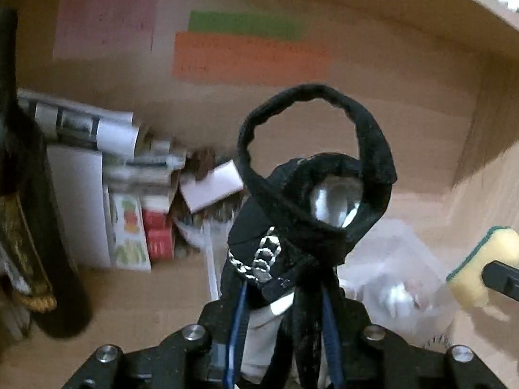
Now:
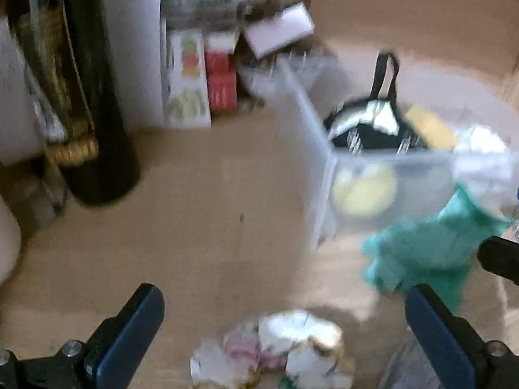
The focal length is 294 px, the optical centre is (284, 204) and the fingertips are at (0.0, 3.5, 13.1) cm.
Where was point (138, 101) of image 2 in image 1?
[88, 245]
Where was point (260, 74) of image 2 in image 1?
[193, 230]
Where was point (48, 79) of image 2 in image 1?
[12, 250]
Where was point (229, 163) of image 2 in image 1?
[164, 313]
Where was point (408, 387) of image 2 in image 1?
out of view
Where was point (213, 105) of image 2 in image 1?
[152, 254]
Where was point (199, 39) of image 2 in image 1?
[137, 203]
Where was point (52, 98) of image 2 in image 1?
[17, 264]
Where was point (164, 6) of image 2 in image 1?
[105, 173]
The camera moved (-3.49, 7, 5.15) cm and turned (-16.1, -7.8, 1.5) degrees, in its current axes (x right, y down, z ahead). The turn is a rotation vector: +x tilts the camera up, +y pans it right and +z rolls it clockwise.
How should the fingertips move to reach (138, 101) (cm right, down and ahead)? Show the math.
Match in image 1: (88, 245)
Lens distortion: too large to triangulate
Depth by eye ≈ 24.5 cm
Right of the camera ≈ -14.0 cm
Down from the camera ≈ -9.9 cm
From the fingertips = (right, down, depth) - fingertips = (-14.0, -9.9, 24.5) - (0.0, 3.5, 13.1) = (-14.0, -13.4, 11.4) cm
Between the fingers? no
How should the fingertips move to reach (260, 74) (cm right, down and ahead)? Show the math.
Match in image 1: (193, 230)
Lens distortion: too large to triangulate
Depth by eye ≈ 27.7 cm
Right of the camera ≈ -2.4 cm
Down from the camera ≈ -13.1 cm
From the fingertips = (right, down, depth) - fingertips = (-2.4, -13.1, 27.7) - (0.0, 3.5, 13.1) = (-2.4, -16.6, 14.6) cm
Between the fingers? no
